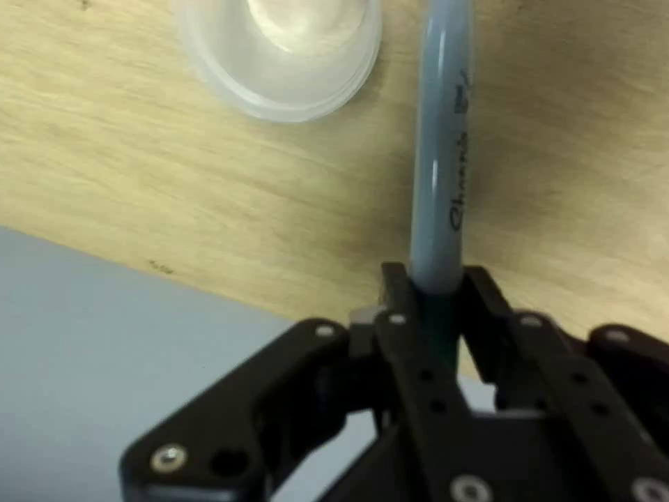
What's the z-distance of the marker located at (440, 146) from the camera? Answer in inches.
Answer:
5.6 inches
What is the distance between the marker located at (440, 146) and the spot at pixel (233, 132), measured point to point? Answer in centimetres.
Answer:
29.3 centimetres
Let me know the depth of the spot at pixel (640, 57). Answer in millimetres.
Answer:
325 millimetres
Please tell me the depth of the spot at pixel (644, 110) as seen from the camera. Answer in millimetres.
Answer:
344 millimetres
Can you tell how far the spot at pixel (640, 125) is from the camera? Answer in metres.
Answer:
0.350 metres
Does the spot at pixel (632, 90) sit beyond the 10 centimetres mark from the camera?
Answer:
yes
